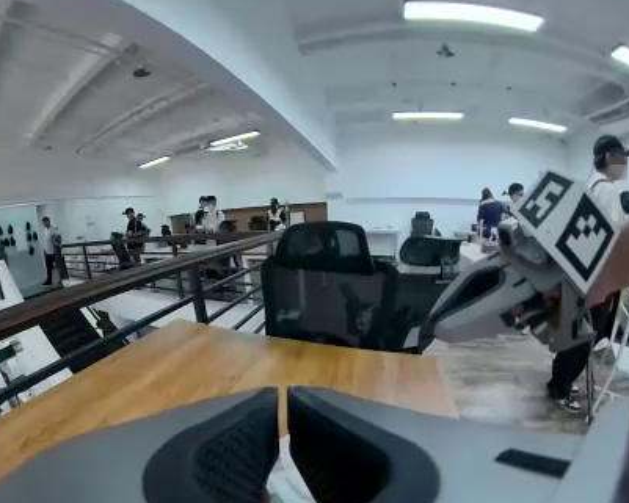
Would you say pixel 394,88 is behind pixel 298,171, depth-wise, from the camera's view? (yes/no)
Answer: No
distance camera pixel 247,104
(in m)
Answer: In camera coordinates, pixel 247,104 has a depth of 1.87 m.
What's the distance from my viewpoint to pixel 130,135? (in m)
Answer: From the lens, pixel 130,135 is about 4.08 m away.
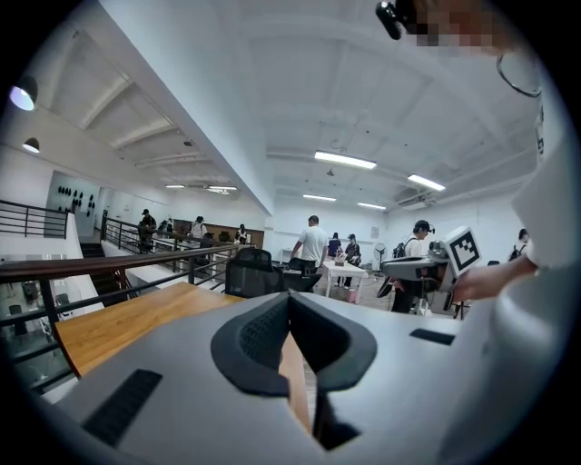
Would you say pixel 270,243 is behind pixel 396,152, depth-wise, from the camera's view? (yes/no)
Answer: Yes
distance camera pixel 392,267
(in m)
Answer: In camera coordinates, pixel 392,267 has a depth of 0.22 m.
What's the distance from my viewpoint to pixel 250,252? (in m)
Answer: From the lens, pixel 250,252 is about 1.16 m away.
